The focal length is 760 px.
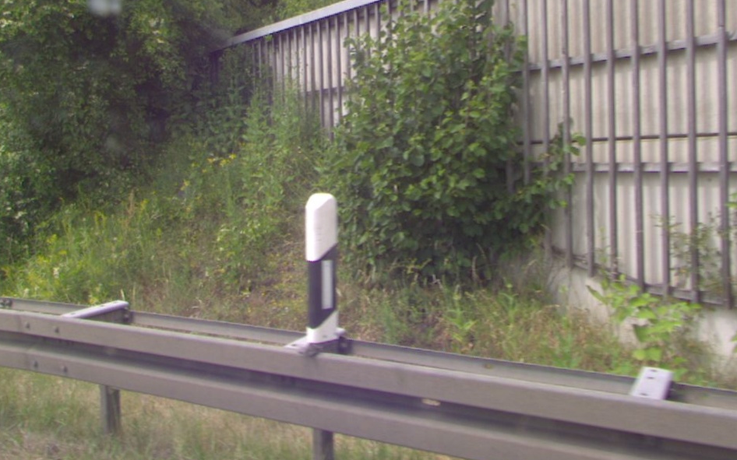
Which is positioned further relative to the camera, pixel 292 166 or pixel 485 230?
pixel 292 166

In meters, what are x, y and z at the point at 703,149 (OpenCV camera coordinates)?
(2.08, -0.50, 5.00)

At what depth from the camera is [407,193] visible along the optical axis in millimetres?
6052

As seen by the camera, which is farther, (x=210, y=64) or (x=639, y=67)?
(x=210, y=64)

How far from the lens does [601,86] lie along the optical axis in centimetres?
566

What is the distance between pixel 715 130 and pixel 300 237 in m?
4.04

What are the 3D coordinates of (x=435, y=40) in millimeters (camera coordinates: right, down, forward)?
(600, -1644, 6884)

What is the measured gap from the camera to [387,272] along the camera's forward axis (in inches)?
240

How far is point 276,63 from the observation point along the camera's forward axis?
31.7 feet

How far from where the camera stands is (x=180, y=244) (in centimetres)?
843

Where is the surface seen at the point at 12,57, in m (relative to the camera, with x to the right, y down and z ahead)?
(-4.26, -1.97, 8.67)

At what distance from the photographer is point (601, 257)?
5.75 metres

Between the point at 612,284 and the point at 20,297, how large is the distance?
568 cm

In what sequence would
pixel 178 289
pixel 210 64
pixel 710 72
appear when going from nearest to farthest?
pixel 710 72
pixel 178 289
pixel 210 64

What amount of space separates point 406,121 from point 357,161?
2.91 feet

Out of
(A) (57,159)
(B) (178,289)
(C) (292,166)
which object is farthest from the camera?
(A) (57,159)

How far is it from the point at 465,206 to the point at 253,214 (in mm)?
2786

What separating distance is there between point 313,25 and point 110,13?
8.33 feet

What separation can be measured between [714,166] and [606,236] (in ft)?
3.16

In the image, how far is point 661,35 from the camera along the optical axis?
525 cm

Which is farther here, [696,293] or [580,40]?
[580,40]

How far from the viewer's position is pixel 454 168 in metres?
5.97

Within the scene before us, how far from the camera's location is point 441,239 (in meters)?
6.29
